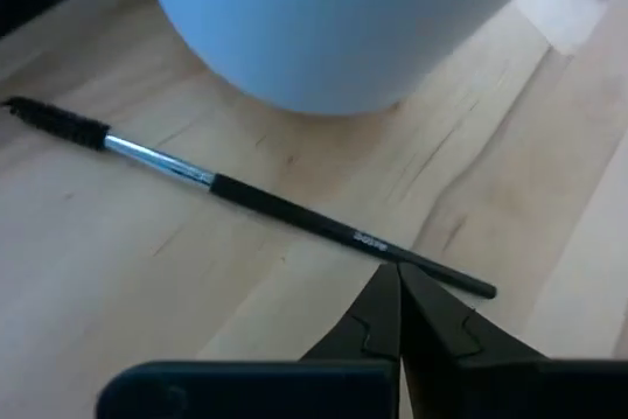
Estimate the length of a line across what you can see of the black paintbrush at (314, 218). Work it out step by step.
Physical span: about 16.2 cm
Edges: (3, 100), (496, 287)
Span in the image = sqrt((496 - 3)^2 + (287 - 100)^2) = 527 px
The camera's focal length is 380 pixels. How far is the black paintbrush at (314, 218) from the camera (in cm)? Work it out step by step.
Distance = focal length * physical span / span in the image = 380 * 16.2 / 527 = 11.7 cm
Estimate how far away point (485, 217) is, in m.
0.147
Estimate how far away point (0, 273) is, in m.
0.095
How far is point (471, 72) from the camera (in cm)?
15.7
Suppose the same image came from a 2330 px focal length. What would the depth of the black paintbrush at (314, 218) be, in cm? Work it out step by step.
Distance = focal length * physical span / span in the image = 2330 * 16.2 / 527 = 71.6 cm
